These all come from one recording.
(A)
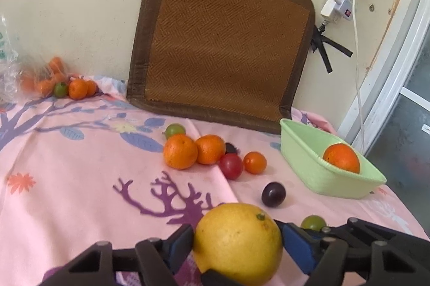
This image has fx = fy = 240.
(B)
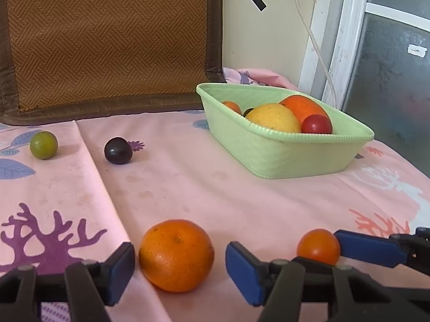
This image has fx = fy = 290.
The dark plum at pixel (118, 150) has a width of 0.025 m.
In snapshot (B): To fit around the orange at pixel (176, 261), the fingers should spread 0.039 m.
